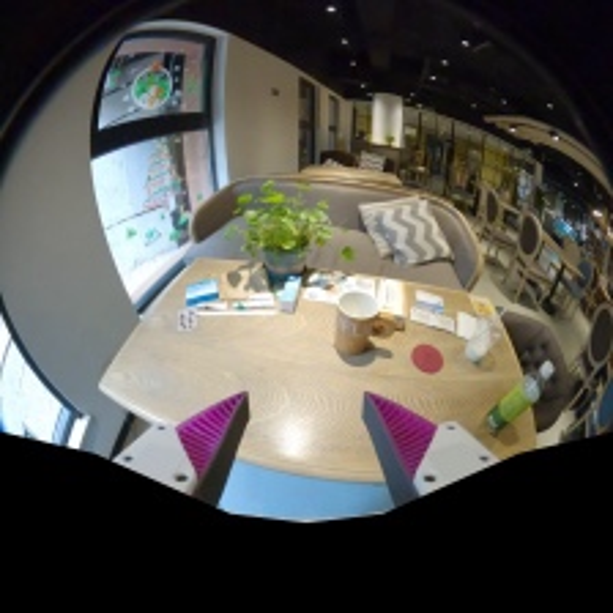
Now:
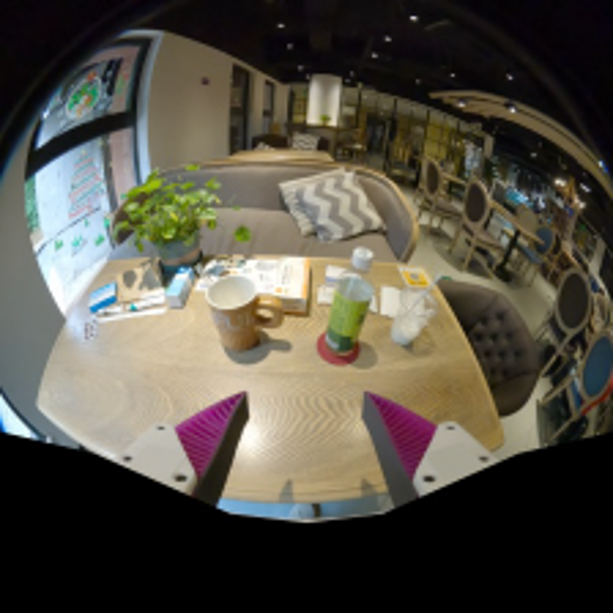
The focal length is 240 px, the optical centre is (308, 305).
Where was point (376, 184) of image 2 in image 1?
[446, 214]
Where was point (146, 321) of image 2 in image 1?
[255, 320]
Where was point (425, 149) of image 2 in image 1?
[482, 175]
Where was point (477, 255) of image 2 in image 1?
[528, 288]
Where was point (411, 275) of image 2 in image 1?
[479, 303]
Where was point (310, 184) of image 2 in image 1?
[389, 209]
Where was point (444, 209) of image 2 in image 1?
[501, 239]
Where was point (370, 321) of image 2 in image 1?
[450, 340]
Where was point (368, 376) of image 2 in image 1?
[448, 383]
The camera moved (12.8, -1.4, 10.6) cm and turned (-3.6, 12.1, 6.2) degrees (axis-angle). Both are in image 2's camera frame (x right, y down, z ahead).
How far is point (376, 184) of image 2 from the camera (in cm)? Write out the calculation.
Same point in image 1: (446, 214)
Lens distortion: too large to triangulate
Depth ≈ 130.1 cm
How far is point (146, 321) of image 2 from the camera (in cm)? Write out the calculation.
Same point in image 1: (255, 320)
Lens distortion: too large to triangulate
Depth ≈ 48.0 cm
